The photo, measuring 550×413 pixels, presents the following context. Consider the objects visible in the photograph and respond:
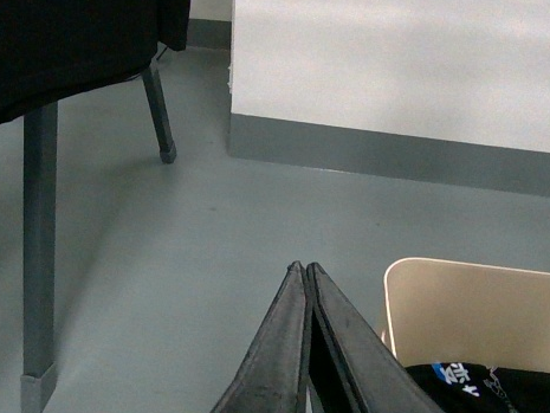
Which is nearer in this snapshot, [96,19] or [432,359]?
[96,19]

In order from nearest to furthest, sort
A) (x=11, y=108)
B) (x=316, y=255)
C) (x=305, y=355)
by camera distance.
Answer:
(x=305, y=355), (x=11, y=108), (x=316, y=255)

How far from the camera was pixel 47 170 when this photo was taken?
0.54 meters

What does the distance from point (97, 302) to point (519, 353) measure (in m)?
0.64

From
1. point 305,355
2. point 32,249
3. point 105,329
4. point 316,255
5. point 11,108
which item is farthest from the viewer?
point 316,255

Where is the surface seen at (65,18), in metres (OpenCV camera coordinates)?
(-0.179, -0.161, 0.388)

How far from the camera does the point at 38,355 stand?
600 millimetres

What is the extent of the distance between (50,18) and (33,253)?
29.9 cm

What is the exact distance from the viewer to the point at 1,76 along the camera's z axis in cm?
36.2

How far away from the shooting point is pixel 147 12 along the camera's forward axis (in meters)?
0.45

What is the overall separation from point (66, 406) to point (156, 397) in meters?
0.12

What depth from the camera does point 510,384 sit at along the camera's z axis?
0.64 m

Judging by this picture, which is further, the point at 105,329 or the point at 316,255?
the point at 316,255

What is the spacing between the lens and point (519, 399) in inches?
24.88

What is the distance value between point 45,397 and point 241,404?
0.68 meters

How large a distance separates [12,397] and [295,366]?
70.8 centimetres

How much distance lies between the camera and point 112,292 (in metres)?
0.81

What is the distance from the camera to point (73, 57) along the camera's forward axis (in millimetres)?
410

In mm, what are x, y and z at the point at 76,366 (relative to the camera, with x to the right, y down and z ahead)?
(-291, 234, 683)

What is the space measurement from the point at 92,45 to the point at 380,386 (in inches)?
17.00

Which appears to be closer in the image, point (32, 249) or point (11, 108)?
point (11, 108)

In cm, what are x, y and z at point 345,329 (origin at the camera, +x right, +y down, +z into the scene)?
(1.2, 2.0, 7.8)

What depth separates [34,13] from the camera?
0.36 meters
